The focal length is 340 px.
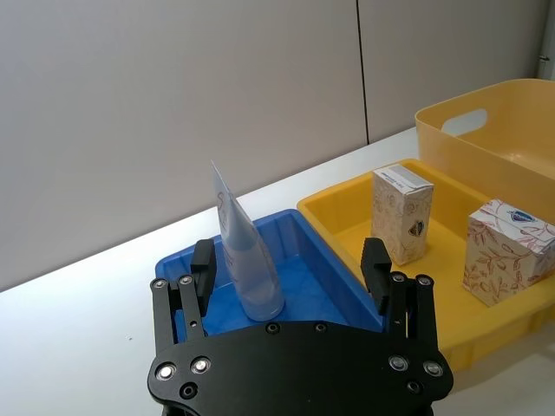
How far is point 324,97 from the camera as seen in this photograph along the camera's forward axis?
586 millimetres

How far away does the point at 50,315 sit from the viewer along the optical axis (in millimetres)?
425

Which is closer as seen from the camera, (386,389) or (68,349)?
(386,389)

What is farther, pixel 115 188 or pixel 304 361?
pixel 115 188

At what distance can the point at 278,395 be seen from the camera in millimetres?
101

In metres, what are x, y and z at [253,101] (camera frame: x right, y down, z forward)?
(-0.035, -0.167, 0.531)

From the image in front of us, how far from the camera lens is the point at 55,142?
431 millimetres

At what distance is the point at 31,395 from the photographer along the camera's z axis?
13.27 inches

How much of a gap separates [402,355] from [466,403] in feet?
0.72

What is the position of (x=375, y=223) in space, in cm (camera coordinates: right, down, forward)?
(12.0, 1.7, 41.3)

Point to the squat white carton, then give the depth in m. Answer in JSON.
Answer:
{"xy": [507, 252], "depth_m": 0.278}

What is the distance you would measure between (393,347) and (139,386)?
31.2 centimetres

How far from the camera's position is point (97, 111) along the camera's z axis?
17.14 inches

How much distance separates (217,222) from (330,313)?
0.25 meters

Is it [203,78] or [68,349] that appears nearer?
[68,349]

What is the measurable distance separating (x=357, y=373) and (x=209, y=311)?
31.6 centimetres

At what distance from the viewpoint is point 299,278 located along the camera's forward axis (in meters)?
0.41

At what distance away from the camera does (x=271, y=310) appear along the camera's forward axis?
1.174 feet
